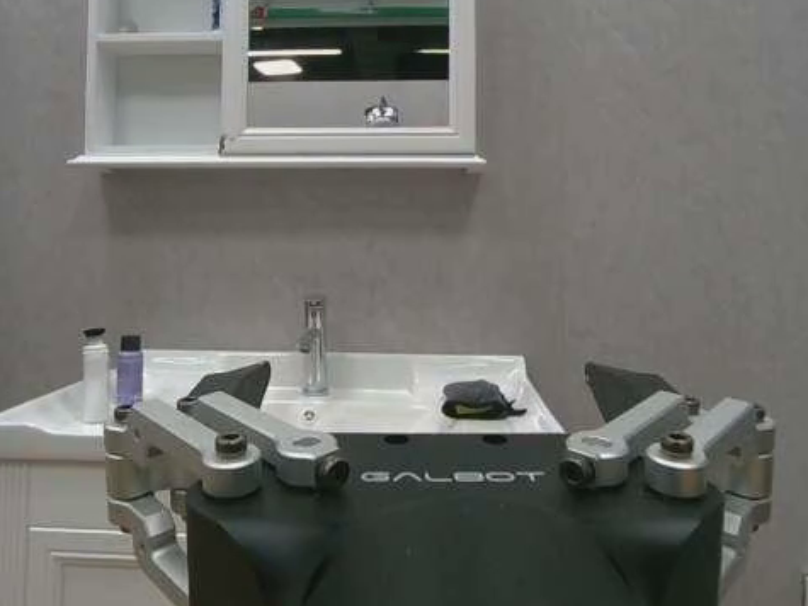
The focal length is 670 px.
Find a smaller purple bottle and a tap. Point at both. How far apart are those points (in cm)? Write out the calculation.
Smaller purple bottle: pixel (130, 358), depth ≈ 115.2 cm
Tap: pixel (312, 341), depth ≈ 121.9 cm
Gap across the image ≈ 31.0 cm
Depth gap = 121.9 − 115.2 = 6.7 cm
Straight-line distance = √(gap across the image² + depth gap²) = √(31.0² + 6.7²) = 31.7 cm
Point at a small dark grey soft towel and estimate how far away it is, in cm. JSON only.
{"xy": [478, 397], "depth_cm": 110.4}
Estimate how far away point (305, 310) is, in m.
1.253
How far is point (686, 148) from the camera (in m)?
1.310
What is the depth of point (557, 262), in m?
1.317
